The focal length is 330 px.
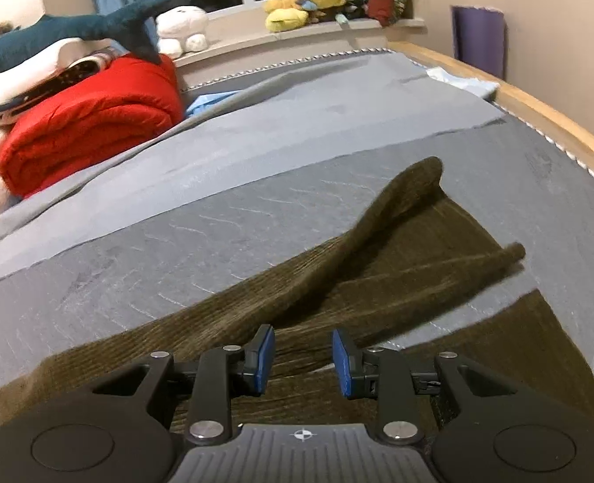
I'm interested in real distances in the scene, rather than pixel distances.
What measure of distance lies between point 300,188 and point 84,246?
0.42m

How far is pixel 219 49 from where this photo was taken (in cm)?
110.7

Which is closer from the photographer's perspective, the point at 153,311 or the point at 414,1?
the point at 153,311

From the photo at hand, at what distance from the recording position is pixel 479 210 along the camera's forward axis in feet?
1.40

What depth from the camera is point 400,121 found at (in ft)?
2.12

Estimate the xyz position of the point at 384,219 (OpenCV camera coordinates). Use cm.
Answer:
(11.0, -2.8, 40.5)

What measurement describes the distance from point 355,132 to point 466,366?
618 millimetres

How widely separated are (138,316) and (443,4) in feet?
4.84

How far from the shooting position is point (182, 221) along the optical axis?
0.53 meters

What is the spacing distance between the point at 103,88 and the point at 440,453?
926 mm

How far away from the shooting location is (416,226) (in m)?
0.41

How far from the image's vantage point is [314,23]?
1151mm

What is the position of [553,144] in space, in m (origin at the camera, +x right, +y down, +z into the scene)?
(0.535, -0.215, 0.516)

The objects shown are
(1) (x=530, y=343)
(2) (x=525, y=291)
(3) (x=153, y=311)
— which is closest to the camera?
(1) (x=530, y=343)

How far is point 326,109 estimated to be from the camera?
0.74 metres

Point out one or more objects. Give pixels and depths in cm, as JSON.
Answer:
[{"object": "red quilt", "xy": [87, 124], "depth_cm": 67.6}, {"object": "purple mat", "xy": [478, 36], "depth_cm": 88.6}, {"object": "plush shark", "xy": [70, 33], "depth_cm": 66.4}, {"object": "pants", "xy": [351, 295], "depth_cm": 34.6}]

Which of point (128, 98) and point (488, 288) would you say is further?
point (128, 98)

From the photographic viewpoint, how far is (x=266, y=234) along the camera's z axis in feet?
1.53
